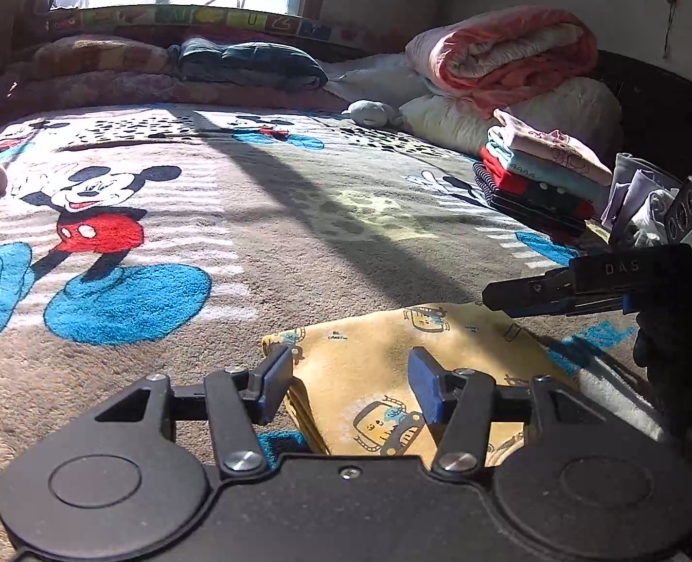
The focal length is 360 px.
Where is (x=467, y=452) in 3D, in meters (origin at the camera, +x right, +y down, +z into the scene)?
(0.023, 0.033, 0.062)

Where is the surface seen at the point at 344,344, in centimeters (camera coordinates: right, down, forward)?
(-0.1, 3.2, 17.9)

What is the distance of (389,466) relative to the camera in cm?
5.8

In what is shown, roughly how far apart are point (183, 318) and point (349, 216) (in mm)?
233

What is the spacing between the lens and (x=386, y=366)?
0.17 meters

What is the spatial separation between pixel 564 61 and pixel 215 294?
1.15 m

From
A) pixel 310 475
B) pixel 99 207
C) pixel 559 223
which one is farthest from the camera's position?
pixel 559 223

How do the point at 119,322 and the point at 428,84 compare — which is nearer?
the point at 119,322

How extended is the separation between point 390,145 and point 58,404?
82.4 cm

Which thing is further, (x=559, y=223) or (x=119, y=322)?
(x=559, y=223)

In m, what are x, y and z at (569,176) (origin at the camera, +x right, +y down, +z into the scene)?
(0.365, -0.169, 0.494)

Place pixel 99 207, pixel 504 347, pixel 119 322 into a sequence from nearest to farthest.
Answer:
1. pixel 119 322
2. pixel 504 347
3. pixel 99 207

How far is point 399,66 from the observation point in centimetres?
121.7

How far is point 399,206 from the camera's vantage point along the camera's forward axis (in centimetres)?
44.8

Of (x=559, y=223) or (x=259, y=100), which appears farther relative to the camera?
(x=259, y=100)

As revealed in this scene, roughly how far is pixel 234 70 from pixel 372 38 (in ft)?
2.95

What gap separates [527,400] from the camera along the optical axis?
3.34 inches

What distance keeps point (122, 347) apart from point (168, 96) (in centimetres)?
110.4

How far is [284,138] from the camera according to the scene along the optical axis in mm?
682

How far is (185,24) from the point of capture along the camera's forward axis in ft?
3.81

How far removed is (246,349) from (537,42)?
112.2 centimetres

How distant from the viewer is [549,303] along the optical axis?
0.19 m

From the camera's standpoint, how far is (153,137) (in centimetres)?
55.2
